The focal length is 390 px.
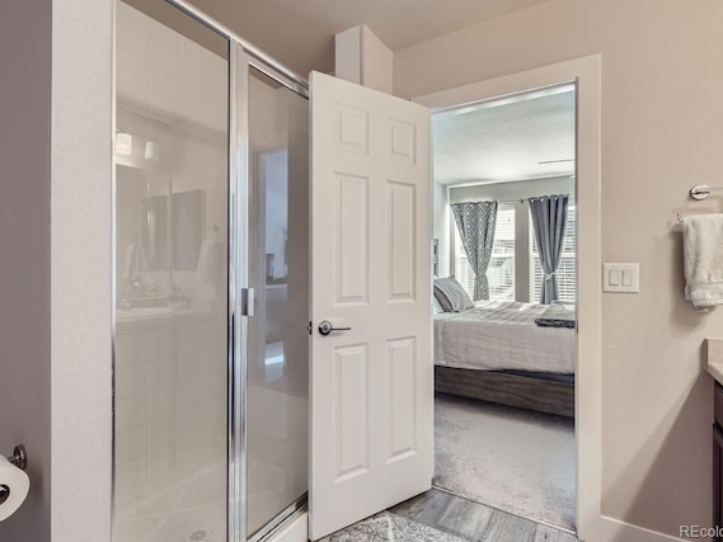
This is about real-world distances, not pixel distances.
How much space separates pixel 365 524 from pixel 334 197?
1499mm

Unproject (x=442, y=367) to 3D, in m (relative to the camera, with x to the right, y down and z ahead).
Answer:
(0.73, 0.87, 3.51)

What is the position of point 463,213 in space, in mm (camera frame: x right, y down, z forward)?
(1687, -954, 6509)

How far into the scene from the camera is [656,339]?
5.30 feet

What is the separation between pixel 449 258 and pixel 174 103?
5547 millimetres

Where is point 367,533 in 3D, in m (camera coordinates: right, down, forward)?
(0.03, 1.17, 1.73)

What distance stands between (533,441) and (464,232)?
4.25 m

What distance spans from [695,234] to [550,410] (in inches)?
79.0

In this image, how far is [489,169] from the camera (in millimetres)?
5515

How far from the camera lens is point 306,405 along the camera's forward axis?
6.44ft

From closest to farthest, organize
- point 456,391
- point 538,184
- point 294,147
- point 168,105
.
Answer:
1. point 168,105
2. point 294,147
3. point 456,391
4. point 538,184

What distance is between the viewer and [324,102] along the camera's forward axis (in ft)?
5.50

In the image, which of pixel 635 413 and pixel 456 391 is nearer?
pixel 635 413

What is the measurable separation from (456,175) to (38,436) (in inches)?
230

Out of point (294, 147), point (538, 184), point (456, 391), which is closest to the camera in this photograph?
point (294, 147)

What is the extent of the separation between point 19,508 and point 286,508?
1.16m

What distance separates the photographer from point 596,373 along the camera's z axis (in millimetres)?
1708

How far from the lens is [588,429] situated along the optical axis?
172 centimetres

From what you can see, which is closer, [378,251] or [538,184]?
[378,251]

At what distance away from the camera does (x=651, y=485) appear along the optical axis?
1.63 metres

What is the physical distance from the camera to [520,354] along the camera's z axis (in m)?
3.19

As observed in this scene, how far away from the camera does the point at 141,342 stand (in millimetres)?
1479

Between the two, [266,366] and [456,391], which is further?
[456,391]
